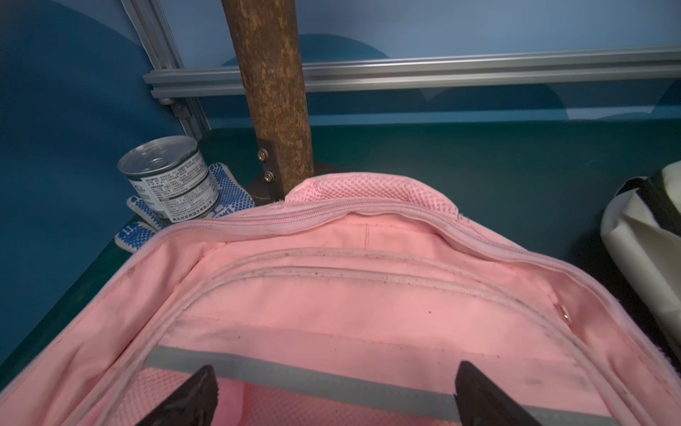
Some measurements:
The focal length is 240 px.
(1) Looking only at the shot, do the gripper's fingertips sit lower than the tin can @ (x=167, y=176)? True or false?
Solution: True.
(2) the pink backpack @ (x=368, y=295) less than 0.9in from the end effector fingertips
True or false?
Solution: False.
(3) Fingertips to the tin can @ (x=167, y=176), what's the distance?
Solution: 214mm.
